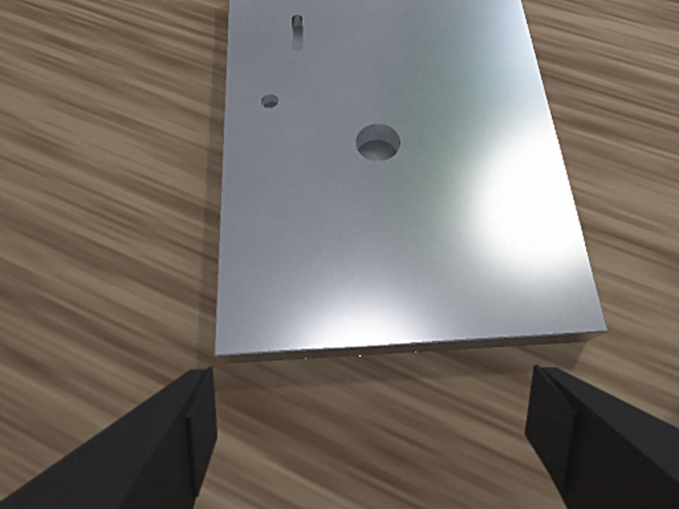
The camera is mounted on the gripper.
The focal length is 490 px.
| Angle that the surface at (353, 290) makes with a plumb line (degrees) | 90 degrees |
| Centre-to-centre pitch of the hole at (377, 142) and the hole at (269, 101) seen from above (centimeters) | 5.3 cm |
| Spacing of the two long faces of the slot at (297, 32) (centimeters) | 0.5 cm |
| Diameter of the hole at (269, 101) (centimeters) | 0.8 cm |
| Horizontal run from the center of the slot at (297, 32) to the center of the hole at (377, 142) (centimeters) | 7.3 cm |
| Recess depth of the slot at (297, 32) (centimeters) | 0.7 cm |
